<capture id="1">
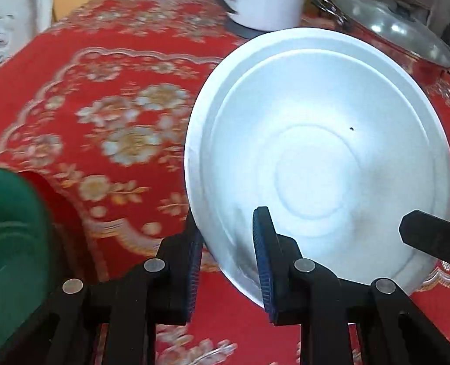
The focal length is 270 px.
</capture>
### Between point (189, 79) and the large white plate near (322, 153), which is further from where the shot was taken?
Point (189, 79)

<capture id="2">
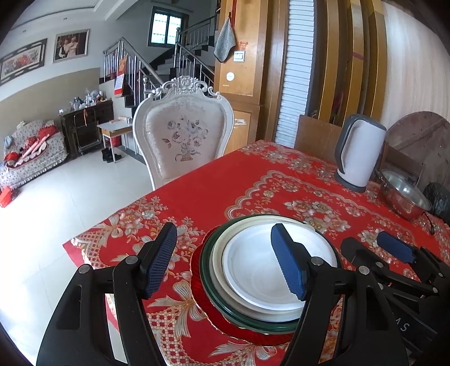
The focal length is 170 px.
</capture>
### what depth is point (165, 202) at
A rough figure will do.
36 centimeters

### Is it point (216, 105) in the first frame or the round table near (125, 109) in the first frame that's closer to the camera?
Point (216, 105) in the first frame

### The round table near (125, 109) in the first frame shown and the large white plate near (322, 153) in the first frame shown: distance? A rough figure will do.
22 centimeters

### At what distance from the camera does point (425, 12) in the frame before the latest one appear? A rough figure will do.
64 centimeters

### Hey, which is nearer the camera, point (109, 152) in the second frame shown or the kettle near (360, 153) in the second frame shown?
The kettle near (360, 153) in the second frame shown

